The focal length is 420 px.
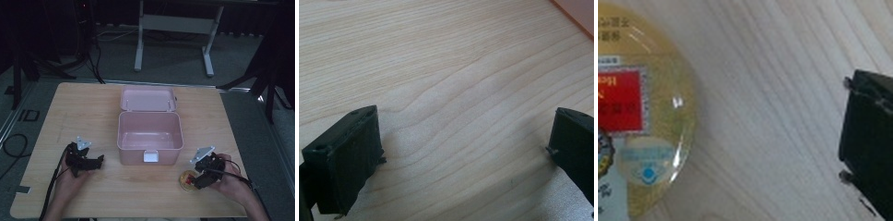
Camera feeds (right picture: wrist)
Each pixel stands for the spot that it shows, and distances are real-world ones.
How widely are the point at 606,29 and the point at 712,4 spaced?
5.0 cm

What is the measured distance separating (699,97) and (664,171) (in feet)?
0.125

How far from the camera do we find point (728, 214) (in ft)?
0.521

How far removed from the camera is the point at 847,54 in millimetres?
178

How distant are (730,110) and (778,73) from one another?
0.024 metres

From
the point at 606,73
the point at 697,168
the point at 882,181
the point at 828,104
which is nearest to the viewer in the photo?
the point at 882,181

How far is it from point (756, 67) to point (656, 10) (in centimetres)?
4.4

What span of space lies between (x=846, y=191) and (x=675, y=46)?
0.285 feet

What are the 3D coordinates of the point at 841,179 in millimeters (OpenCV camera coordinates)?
(35, 26, 175)

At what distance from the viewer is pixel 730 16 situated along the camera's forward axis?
15.9 centimetres

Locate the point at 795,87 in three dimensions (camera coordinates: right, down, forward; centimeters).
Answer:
(1.8, -0.9, 16.9)

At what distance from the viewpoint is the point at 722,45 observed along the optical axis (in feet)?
0.519

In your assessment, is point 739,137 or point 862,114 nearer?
point 862,114

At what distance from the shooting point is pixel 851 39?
0.179 meters

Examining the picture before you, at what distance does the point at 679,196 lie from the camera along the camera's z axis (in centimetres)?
15.2

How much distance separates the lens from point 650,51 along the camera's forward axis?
0.409 feet

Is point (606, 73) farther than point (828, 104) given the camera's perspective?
No

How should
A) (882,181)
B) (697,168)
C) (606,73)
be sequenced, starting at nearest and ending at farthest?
(882,181)
(606,73)
(697,168)

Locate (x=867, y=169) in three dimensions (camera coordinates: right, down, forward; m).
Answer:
(0.025, 0.013, 0.100)

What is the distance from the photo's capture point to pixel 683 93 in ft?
0.420

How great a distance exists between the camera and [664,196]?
15.0 centimetres
